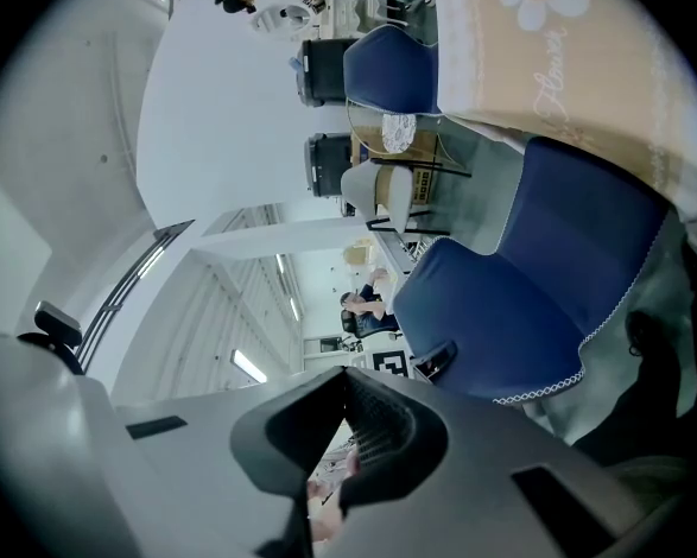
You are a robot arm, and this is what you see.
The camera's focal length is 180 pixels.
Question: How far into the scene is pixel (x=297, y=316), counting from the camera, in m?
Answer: 5.227 m

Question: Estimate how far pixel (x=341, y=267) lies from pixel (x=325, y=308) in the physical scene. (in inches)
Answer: 55.1 in

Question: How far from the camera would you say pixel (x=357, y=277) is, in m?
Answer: 6.208 m

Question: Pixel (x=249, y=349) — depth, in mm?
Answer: 2995 mm

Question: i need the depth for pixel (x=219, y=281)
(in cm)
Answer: 234.2 cm

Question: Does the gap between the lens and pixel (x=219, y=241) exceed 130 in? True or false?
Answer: false

